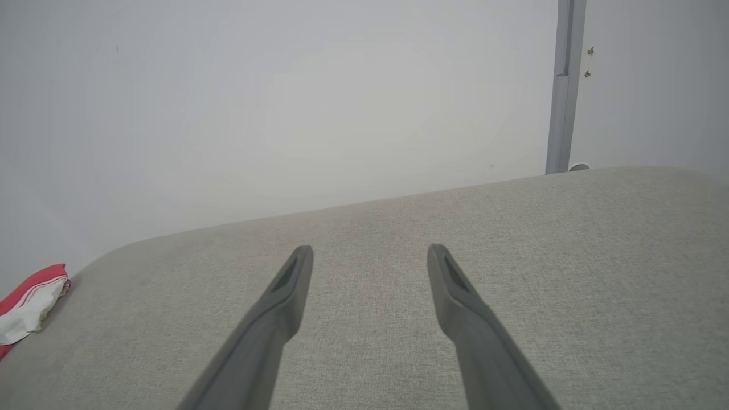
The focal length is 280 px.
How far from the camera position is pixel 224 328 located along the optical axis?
287mm

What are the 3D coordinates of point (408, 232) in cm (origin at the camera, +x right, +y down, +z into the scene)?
(5.4, 3.5, 34.4)

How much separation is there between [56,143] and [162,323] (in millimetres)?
673

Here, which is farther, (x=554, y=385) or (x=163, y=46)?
(x=163, y=46)

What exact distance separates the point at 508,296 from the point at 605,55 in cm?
53.9

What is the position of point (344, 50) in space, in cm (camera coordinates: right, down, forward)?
(-3.3, -26.7, 48.8)

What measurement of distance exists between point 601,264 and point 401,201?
242 mm

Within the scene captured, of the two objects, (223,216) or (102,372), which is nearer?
(102,372)

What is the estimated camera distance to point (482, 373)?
0.206 feet

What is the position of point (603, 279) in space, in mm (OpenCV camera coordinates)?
(197, 62, 226)

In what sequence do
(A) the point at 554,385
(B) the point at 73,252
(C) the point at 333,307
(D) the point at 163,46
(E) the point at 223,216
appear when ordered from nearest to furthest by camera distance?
(A) the point at 554,385 < (C) the point at 333,307 < (D) the point at 163,46 < (E) the point at 223,216 < (B) the point at 73,252

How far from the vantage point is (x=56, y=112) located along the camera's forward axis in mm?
602

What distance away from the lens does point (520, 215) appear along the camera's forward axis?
0.324 meters

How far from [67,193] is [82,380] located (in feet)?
2.315

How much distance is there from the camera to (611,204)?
310 mm

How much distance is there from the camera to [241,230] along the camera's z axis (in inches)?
18.74

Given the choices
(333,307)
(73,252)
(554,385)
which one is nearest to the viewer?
(554,385)

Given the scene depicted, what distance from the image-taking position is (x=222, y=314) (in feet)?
0.999

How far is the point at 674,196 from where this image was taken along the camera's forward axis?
299mm

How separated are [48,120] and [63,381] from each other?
0.649m

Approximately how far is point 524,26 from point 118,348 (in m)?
0.712

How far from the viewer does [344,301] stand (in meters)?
0.274
